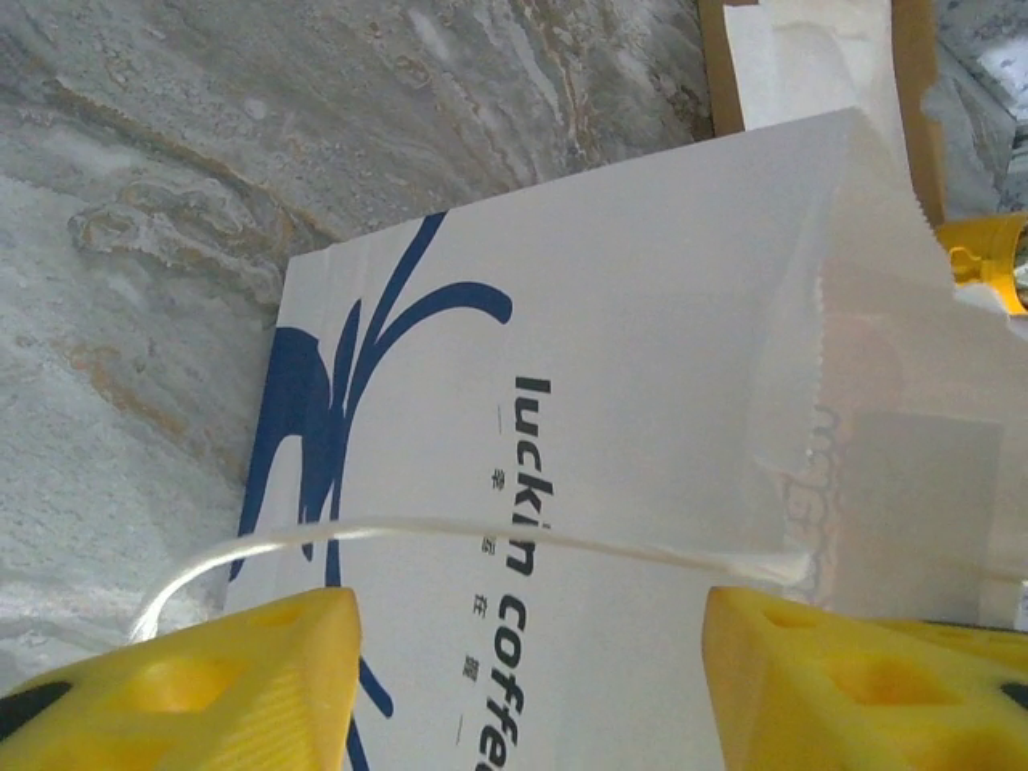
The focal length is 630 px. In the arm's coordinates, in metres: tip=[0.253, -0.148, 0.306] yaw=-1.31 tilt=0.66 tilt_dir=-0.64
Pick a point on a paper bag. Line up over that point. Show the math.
Paper bag: pixel (583, 354)
Going straight down, the gripper lands at: (258, 429)
Error right in the picture ≈ 0.041 m
Error up in the picture ≈ 0.040 m
Picture right, in the arm's axes = (cos(yaw), sin(yaw)) = (cos(-1.31), sin(-1.31)) = (0.258, -0.966)
Picture up, in the arm's axes = (-sin(yaw), cos(yaw)) = (0.966, 0.258)
Move = error right × picture right + error up × picture up = 0.041 × (0.258, -0.966) + 0.040 × (0.966, 0.258) = (0.049, -0.029) m
New position = tip + move = (0.253, -0.148) + (0.049, -0.029) = (0.302, -0.177) m
Distance to move = √(0.049² + (-0.029)²) = 0.057 m
Lined up already (within 0.02 m)? 0.057 ≥ 0.02, so no
